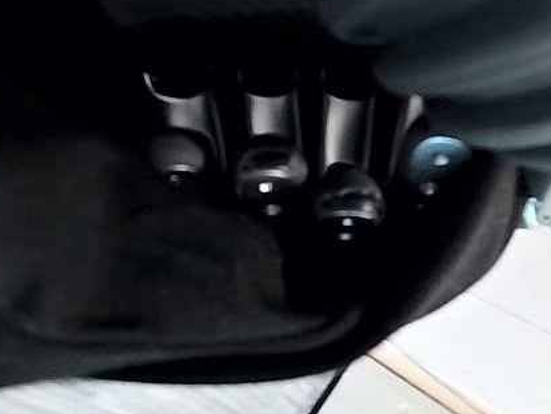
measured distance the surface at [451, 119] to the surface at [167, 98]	5.8 centimetres
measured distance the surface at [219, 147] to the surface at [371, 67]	3.8 centimetres
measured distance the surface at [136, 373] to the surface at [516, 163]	9.2 centimetres
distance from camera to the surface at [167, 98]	8.6 centimetres
